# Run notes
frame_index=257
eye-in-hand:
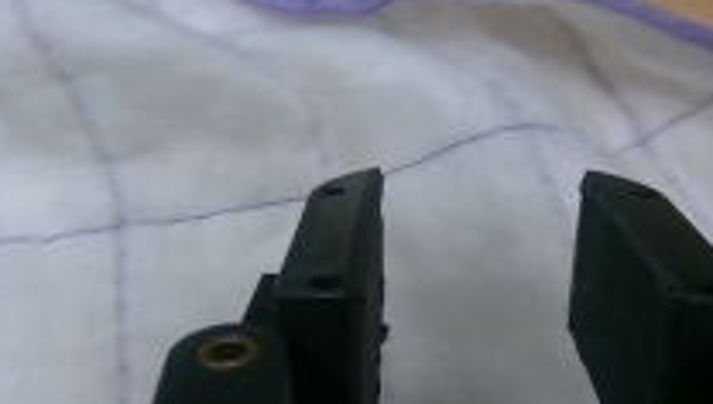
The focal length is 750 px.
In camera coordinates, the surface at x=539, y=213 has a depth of 15.5 cm.
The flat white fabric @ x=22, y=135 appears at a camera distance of 16.6 cm.
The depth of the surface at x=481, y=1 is 19.2 cm.
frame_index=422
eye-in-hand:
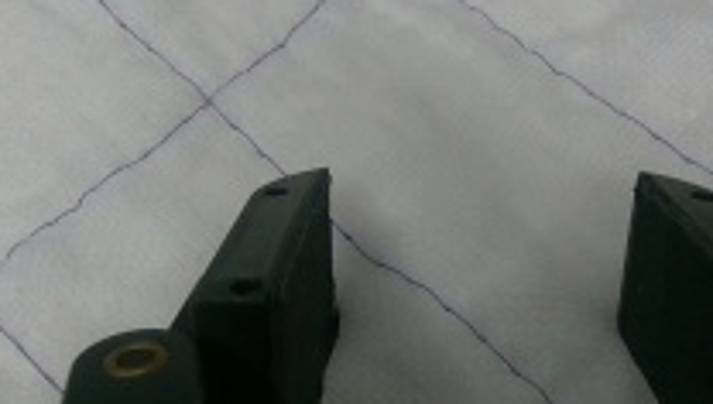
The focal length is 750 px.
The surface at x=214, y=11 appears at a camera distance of 13.8 cm.
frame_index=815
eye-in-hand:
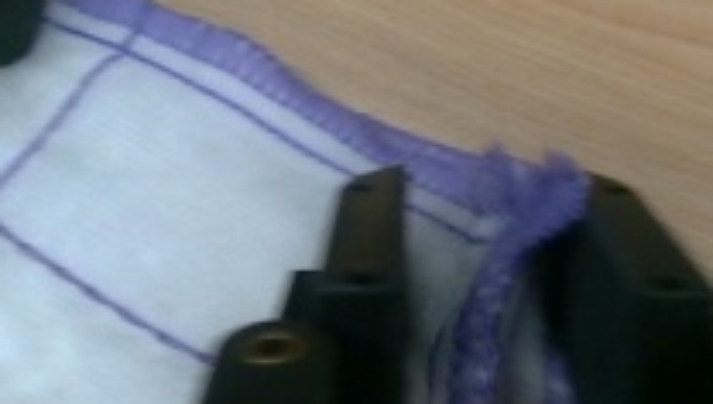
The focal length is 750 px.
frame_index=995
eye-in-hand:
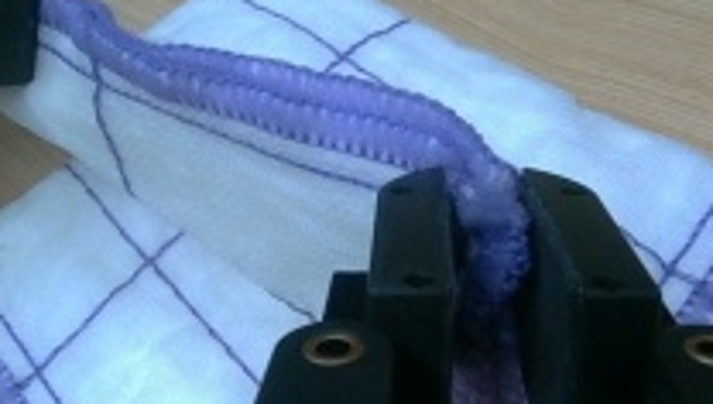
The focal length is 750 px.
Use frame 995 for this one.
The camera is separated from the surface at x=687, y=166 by 14.3 cm.
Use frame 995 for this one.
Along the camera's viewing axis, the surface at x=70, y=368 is 16.5 cm out.
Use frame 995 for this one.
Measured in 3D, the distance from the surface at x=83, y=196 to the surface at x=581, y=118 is 11.9 cm.
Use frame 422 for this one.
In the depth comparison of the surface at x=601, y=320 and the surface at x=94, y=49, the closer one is the surface at x=601, y=320.
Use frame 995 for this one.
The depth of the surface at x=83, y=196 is 18.5 cm.
